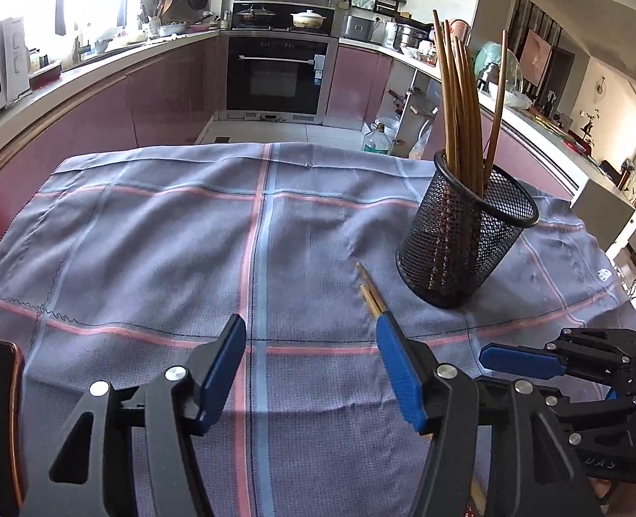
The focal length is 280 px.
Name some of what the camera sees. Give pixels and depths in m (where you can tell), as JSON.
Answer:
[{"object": "blue-grey cloth", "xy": [150, 235], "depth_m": 0.199}, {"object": "black mesh cup", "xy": [466, 244]}]

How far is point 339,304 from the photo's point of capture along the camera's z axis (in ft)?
0.636

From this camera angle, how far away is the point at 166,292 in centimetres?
17.0

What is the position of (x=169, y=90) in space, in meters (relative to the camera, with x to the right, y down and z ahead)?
(-0.679, -0.767, 0.973)

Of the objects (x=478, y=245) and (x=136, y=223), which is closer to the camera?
(x=478, y=245)

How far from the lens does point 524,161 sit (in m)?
0.645

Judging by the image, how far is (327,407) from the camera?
145 millimetres

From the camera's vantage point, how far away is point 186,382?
0.072m

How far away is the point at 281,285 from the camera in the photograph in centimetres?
19.5

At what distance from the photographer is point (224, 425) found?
0.410ft

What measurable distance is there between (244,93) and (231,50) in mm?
391

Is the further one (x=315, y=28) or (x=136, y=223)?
(x=315, y=28)

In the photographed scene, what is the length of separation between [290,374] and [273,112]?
2.291m

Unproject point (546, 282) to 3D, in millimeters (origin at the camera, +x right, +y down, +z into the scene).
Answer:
(275, 32, 250)

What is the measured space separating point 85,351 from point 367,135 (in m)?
1.764

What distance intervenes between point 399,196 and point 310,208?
0.334ft

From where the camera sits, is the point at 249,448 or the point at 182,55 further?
the point at 182,55

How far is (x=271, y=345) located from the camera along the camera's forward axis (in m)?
0.164
